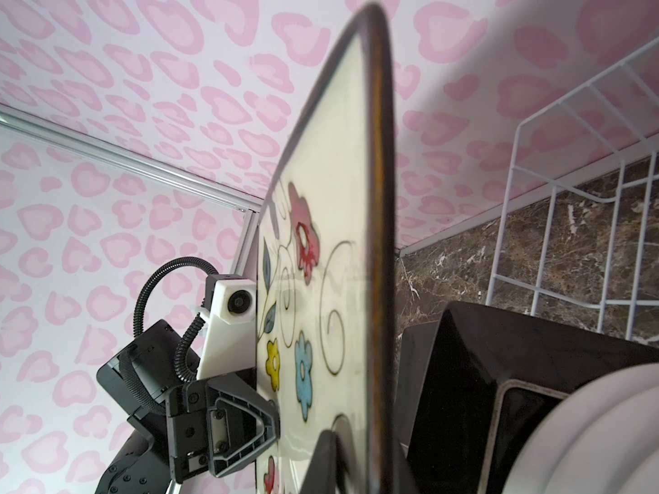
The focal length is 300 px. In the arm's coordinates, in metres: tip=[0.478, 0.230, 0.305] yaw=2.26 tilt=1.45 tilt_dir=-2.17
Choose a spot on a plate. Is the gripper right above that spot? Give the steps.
Plate: at (336, 282)
Spot straight below the gripper: (619, 490)
Gap right in the picture ≈ 0.034 m (measured in the arm's xy plane; from this camera angle, the point appears left of the landing spot)
Gap up in the picture ≈ 0.028 m
Picture right, in the arm's axes = (cos(yaw), sin(yaw)) = (cos(2.26), sin(2.26)) = (-0.636, 0.772)
Picture up, in the arm's axes = (-sin(yaw), cos(yaw)) = (-0.772, -0.636)
Move = gap right × picture right + gap up × picture up = 0.034 × (-0.636, 0.772) + 0.028 × (-0.772, -0.636) = (-0.043, 0.008) m
Goal = tip + move = (0.478, 0.230) + (-0.043, 0.008) = (0.435, 0.238) m
Length of the move = √((-0.043)² + 0.008²) = 0.044 m
Lined up (within 0.02 m)? 0.044 ≥ 0.02, so no
